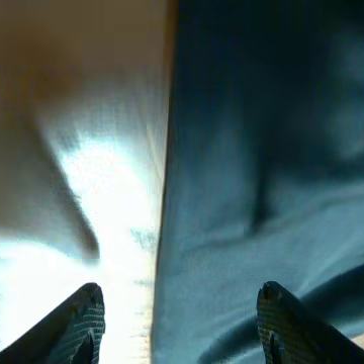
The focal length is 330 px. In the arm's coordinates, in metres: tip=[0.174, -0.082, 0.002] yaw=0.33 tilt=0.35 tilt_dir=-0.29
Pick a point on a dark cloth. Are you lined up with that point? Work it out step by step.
Dark cloth: pixel (310, 202)
Where the gripper would land: (163, 253)
Offset right in the image ≈ 0.055 m
Offset up in the image ≈ 0.009 m
Image right, in the arm's axes = (cos(yaw), sin(yaw)) = (cos(0.33), sin(0.33)) = (0.946, 0.324)
Image up, in the arm's axes = (-sin(yaw), cos(yaw)) = (-0.324, 0.946)
Move = offset right · image right + offset up · image up = 0.055 · (0.946, 0.324) + 0.009 · (-0.324, 0.946) = (0.049, 0.026) m
Goal = tip + move = (0.174, -0.082) + (0.049, 0.026) = (0.223, -0.056) m
Distance to move = √(0.049² + 0.026²) = 0.055 m
Lined up (within 0.02 m)? 0.055 ≥ 0.02, so no
